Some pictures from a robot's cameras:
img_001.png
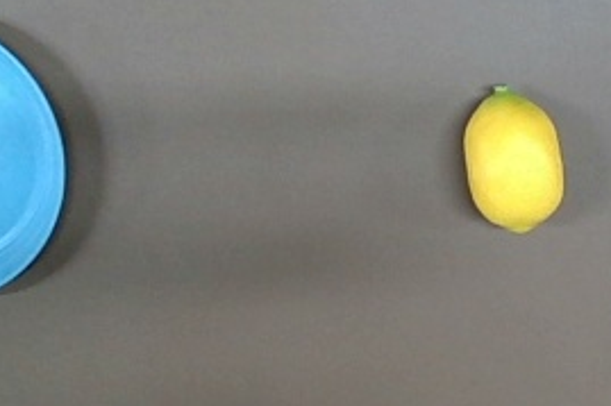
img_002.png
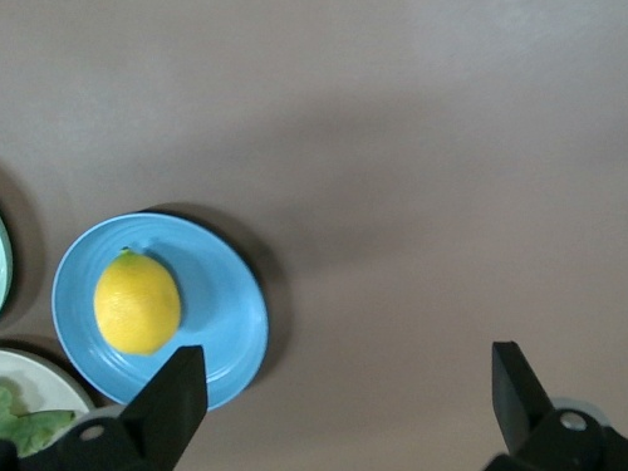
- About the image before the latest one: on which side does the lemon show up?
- right
